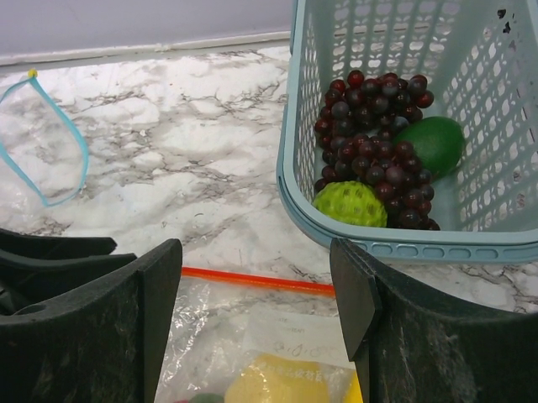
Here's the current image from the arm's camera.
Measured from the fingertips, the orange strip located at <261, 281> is 23 centimetres away.
